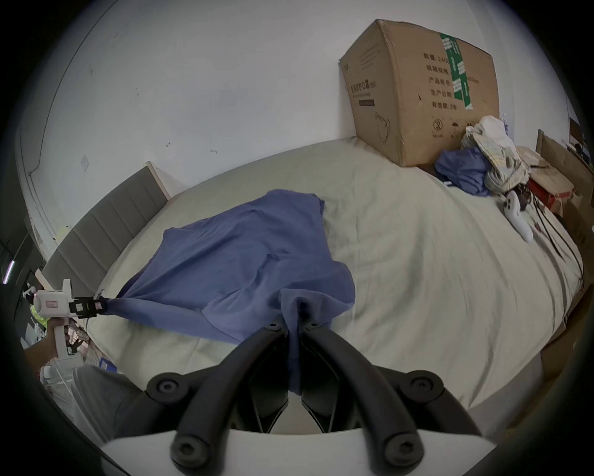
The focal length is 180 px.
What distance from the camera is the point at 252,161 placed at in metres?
1.080

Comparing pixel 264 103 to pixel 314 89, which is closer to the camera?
pixel 314 89

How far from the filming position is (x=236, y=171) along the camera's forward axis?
0.964m

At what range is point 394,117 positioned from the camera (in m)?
0.407

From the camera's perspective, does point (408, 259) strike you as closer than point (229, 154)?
Yes

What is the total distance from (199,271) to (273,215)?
196 millimetres

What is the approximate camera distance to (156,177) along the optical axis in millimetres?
1078

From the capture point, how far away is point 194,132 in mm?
916

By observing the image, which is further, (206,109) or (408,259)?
(206,109)

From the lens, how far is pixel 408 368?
0.436ft

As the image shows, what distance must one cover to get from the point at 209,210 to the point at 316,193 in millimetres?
410

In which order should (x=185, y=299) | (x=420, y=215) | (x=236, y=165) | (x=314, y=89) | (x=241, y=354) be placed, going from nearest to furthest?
1. (x=241, y=354)
2. (x=185, y=299)
3. (x=420, y=215)
4. (x=314, y=89)
5. (x=236, y=165)

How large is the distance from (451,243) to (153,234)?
1064 mm

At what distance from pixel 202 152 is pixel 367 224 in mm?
1198

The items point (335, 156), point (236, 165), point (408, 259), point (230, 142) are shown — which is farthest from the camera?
point (236, 165)

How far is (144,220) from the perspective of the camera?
0.935 m

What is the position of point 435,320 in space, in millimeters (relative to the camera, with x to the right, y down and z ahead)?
(172, 102, 160)

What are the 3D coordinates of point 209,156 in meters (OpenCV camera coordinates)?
(-0.603, -0.569, 1.036)

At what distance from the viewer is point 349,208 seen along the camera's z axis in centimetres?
37.7

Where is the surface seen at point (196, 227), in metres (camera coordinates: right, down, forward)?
(-0.313, -0.034, 0.489)

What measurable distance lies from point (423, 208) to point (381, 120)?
1.389 ft

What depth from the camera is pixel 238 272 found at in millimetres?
291

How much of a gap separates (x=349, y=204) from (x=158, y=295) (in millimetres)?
475
